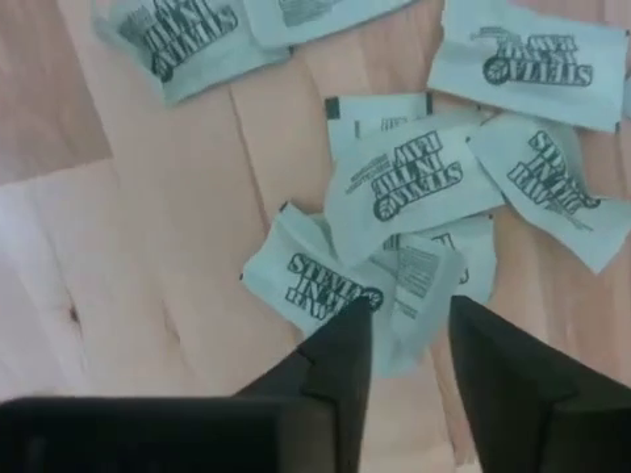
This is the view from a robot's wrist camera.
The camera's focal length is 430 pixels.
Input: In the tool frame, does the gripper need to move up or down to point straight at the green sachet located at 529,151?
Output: up
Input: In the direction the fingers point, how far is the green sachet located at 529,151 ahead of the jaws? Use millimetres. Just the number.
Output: 45
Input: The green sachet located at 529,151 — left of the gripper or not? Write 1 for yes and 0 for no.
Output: 0
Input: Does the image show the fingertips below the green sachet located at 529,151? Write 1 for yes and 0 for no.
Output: 1
